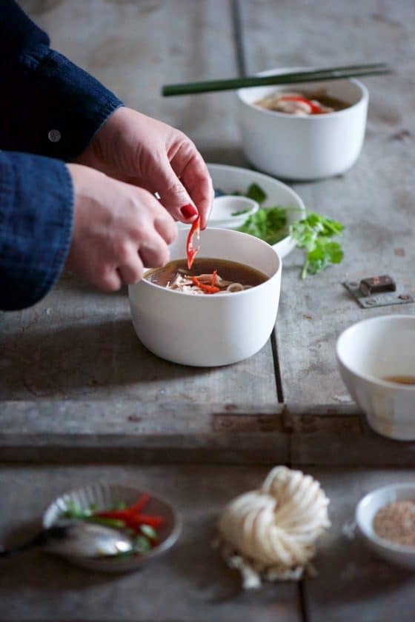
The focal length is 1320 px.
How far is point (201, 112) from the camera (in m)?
1.594
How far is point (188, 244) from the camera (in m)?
1.110
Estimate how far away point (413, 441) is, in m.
0.970
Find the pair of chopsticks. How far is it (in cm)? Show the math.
Pixel: (277, 78)
Edges: (161, 92), (388, 67)
Size in pixels = √((388 − 161)² + (92 − 67)²) = 228 px
True size ≈ 24.0 cm
Distance from the camera = focal length × true size / size in pixels = 1320 × 24.0 / 228 = 138.9 cm
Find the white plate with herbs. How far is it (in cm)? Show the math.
Pixel: (264, 200)
Edges: (208, 164), (295, 242)
Size in pixels = √((295 − 208)² + (242 − 164)²) = 117 px
True size ≈ 11.7 cm
Distance from the camera = focal length × true size / size in pixels = 1320 × 11.7 / 117 = 132.0 cm
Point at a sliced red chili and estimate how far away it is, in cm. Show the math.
Pixel: (190, 242)
Edges: (188, 268), (198, 216)
Size in pixels = √((198 − 188)² + (268 − 216)²) = 53 px
True size ≈ 4.4 cm
Distance from the camera = focal length × true size / size in pixels = 1320 × 4.4 / 53 = 109.6 cm
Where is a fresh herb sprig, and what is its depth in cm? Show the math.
Pixel: (299, 230)
Edges: (235, 193), (342, 257)
Size in pixels = √((342 − 235)² + (257 − 193)²) = 125 px
True size ≈ 11.7 cm
Distance from the camera = focal length × true size / size in pixels = 1320 × 11.7 / 125 = 123.6 cm
